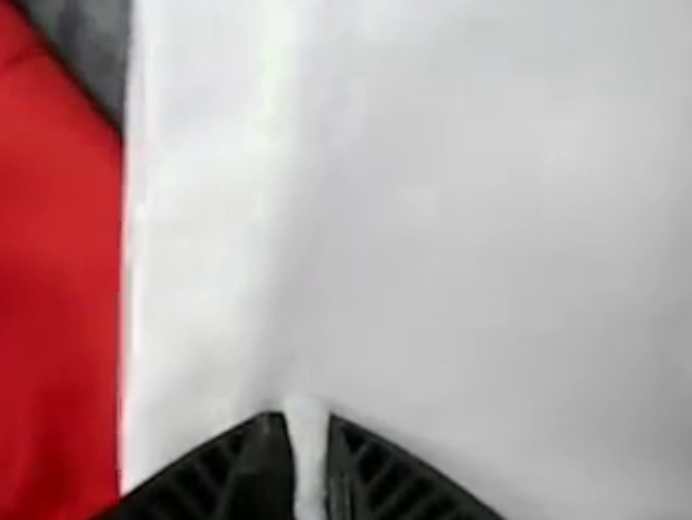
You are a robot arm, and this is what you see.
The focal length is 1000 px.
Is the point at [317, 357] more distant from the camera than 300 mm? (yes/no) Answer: No
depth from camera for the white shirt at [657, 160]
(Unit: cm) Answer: Roughly 12.4 cm
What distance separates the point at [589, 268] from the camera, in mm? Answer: Roughly 126 mm
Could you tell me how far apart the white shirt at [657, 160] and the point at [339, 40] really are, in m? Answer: Roughly 0.042 m
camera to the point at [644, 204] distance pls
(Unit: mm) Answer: Roughly 125 mm
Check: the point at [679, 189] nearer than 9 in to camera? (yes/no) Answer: Yes
